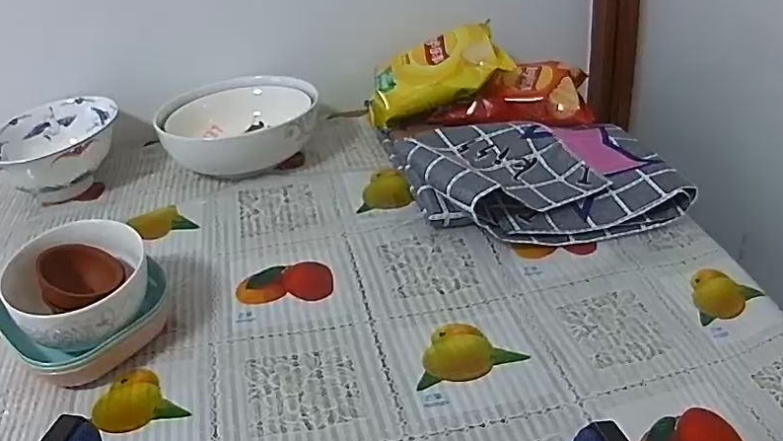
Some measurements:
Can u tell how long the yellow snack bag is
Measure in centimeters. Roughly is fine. 16 cm
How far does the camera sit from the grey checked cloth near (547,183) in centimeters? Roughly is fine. 57 cm
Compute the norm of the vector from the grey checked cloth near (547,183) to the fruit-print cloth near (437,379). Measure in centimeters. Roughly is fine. 26 cm
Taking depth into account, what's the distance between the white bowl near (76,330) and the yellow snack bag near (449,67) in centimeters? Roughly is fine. 50 cm
